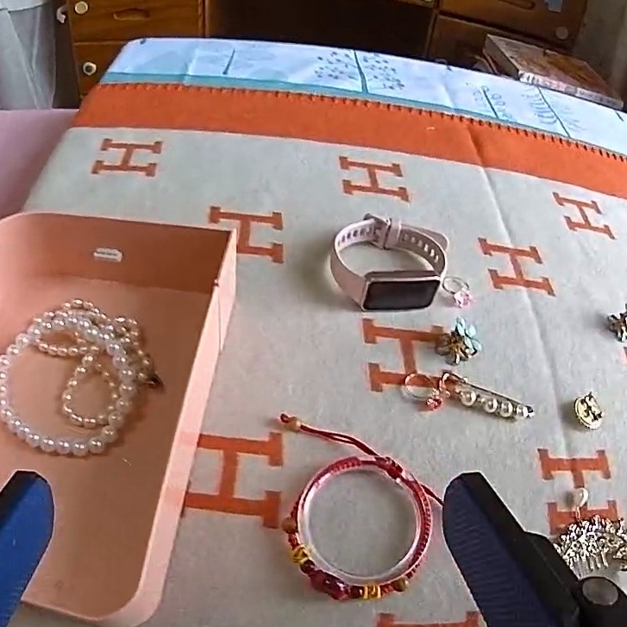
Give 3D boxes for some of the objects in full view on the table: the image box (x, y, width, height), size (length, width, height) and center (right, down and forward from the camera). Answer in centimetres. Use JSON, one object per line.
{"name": "pink smartwatch", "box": [329, 215, 119, 96], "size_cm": [6.5, 6.1, 2.3], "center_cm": [4.3, -2.7, 29.5]}

